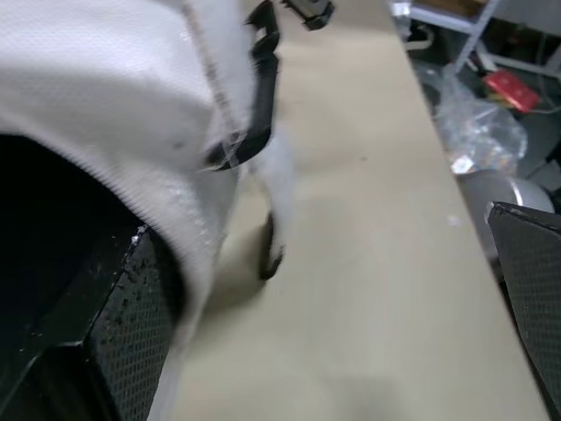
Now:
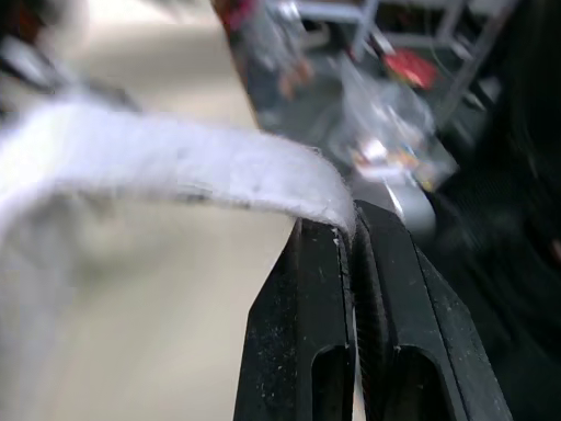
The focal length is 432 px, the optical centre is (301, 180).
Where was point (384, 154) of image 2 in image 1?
[470, 171]
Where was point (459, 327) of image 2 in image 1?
on the gripper
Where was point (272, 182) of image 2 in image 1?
moved
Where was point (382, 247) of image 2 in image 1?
on the gripper
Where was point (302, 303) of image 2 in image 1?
on the gripper
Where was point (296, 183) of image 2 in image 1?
moved
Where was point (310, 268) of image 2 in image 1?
on the gripper
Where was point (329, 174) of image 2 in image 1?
moved
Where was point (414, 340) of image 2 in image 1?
on the gripper
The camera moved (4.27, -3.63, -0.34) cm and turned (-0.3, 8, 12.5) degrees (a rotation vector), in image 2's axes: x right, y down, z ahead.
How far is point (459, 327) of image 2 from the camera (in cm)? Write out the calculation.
In image 1: it moves with the camera, so can't triangulate
Depth: about 6.3 cm
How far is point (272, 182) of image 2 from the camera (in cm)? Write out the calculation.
In image 1: it moved, so can't triangulate
Depth: about 7.3 cm
